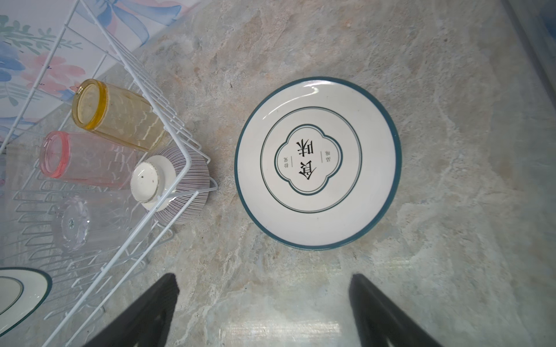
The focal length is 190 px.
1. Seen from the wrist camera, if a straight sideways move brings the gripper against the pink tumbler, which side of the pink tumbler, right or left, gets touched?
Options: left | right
right
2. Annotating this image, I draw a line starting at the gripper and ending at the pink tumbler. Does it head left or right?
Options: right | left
left
